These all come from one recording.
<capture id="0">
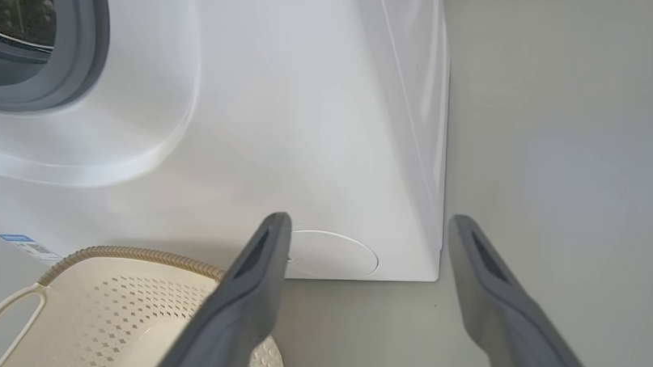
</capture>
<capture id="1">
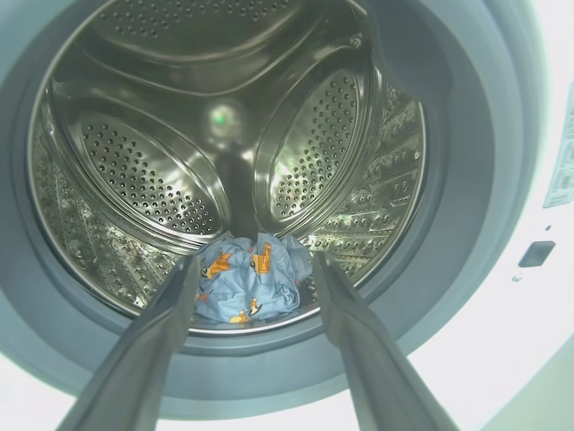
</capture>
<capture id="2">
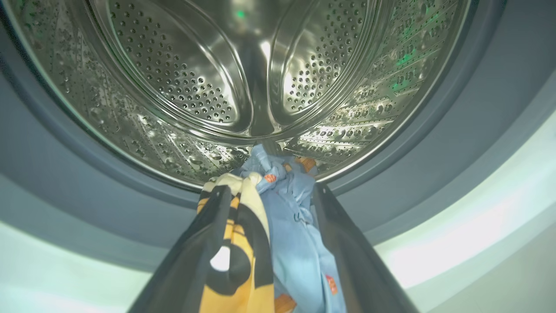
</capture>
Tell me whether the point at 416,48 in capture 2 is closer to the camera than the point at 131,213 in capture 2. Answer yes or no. No.
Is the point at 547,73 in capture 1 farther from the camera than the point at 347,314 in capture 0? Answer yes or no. No.
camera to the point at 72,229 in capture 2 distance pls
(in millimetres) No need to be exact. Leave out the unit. 112
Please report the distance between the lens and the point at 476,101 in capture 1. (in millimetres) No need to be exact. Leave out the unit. 151
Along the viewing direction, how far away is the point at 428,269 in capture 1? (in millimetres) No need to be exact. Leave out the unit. 239
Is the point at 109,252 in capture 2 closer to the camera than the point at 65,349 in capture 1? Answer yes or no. Yes.
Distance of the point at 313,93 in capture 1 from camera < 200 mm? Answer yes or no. No.
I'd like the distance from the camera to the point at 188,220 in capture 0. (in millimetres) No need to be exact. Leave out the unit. 397
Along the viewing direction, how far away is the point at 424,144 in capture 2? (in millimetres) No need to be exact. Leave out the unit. 175
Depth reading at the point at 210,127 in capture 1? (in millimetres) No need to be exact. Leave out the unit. 441
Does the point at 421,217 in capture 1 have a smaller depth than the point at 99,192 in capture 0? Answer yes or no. Yes.
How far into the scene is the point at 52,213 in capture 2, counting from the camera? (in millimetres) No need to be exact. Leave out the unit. 108
